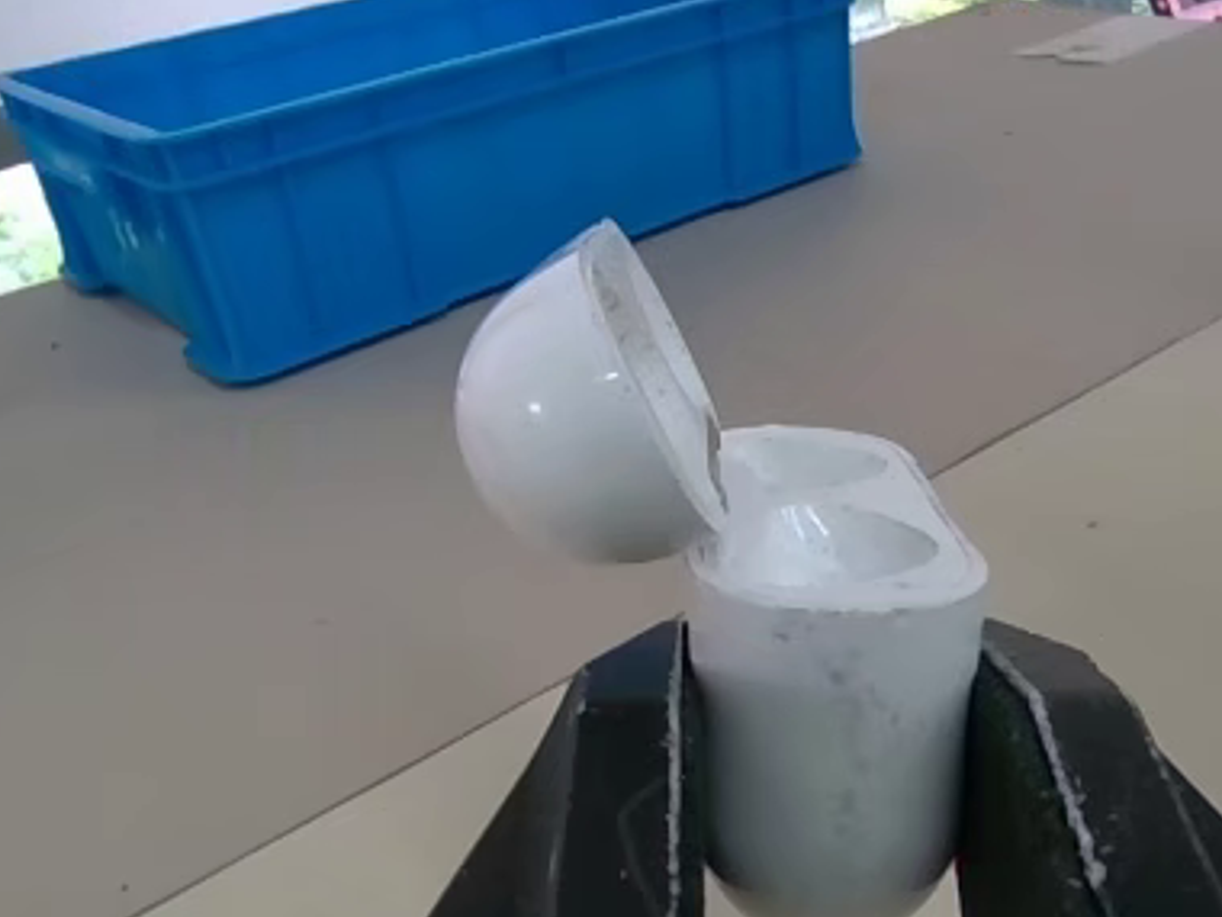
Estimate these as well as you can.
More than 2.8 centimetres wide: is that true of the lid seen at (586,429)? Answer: No.
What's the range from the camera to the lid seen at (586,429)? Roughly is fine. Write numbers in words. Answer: Eight centimetres.
